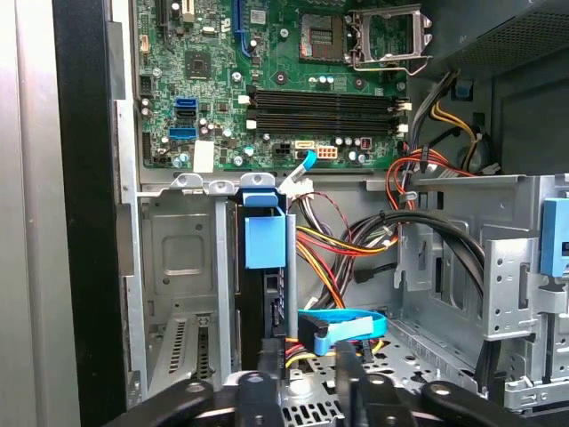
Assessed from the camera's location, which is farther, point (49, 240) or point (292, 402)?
point (49, 240)

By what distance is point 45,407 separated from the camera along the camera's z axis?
12.11 inches

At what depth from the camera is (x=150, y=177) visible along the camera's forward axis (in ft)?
0.990

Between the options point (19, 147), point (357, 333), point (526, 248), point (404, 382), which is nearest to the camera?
point (357, 333)

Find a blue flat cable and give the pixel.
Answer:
(342, 323)

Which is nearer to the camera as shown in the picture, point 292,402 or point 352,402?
point 352,402

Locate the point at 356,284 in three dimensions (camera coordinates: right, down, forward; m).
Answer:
(0.073, 0.067, 0.358)

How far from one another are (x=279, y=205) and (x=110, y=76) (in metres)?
0.097

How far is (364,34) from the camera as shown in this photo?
12.45 inches

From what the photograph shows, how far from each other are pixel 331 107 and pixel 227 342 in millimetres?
226

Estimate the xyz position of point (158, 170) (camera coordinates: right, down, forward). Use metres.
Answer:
(-0.108, -0.041, 0.302)

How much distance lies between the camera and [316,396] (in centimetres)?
21.7

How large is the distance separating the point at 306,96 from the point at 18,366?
0.344m

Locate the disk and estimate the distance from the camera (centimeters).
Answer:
(273, 307), 18.6 centimeters

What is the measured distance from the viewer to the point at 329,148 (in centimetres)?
31.2

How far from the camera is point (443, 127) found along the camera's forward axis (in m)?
0.358

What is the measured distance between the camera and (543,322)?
0.701 ft

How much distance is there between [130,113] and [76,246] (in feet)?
0.197

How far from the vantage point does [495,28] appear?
24.5 centimetres
